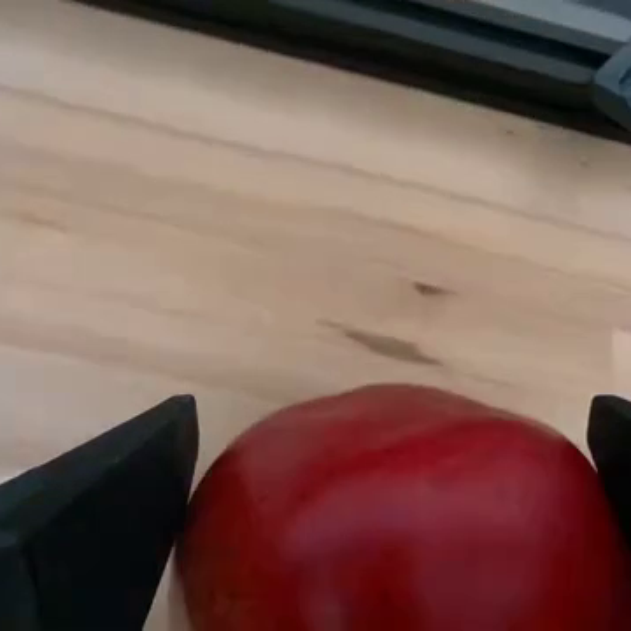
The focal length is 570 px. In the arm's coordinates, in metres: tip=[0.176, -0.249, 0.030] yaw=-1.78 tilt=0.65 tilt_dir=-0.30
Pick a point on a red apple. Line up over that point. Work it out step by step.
Red apple: at (400, 509)
Spot straight below the gripper: (405, 416)
Offset right in the picture ≈ -0.007 m
Offset up in the picture ≈ -0.016 m
Picture right, in the arm's axes = (cos(yaw), sin(yaw)) = (cos(-1.78), sin(-1.78)) = (-0.208, -0.978)
Picture up, in the arm's axes = (-sin(yaw), cos(yaw)) = (0.978, -0.208)
Move = offset right · picture right + offset up · picture up = -0.007 · (-0.208, -0.978) + (-0.016) · (0.978, -0.208) = (-0.014, 0.010) m
Goal = tip + move = (0.176, -0.249) + (-0.014, 0.010) = (0.162, -0.239) m
Length of the move = √((-0.014)² + 0.010²) = 0.017 m
Already lined up (within 0.02 m)? 0.017 < 0.02, so yes
